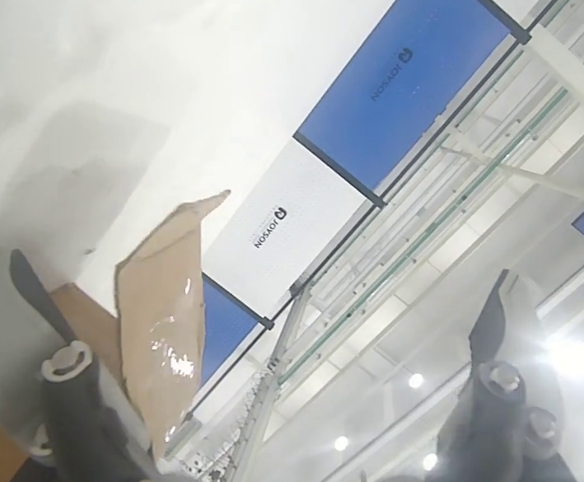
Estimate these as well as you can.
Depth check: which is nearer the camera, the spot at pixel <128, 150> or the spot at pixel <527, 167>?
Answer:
the spot at pixel <128, 150>
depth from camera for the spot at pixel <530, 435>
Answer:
approximately 0.08m
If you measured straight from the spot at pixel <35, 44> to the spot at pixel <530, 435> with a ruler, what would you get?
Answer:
approximately 0.13m
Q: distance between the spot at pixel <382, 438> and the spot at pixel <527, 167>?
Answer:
approximately 3.96m
